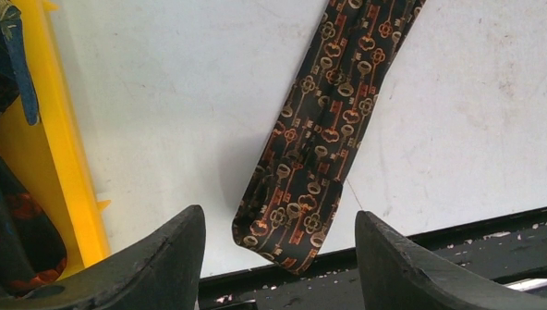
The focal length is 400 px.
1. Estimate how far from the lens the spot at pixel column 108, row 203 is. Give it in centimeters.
26.5 cm
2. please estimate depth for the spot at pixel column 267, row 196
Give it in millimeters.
247 mm
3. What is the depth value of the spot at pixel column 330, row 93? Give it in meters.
0.285 m
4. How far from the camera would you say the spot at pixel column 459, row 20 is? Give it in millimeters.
299 mm
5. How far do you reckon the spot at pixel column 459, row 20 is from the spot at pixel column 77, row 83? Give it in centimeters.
27.7 cm
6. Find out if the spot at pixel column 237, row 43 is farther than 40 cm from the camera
no
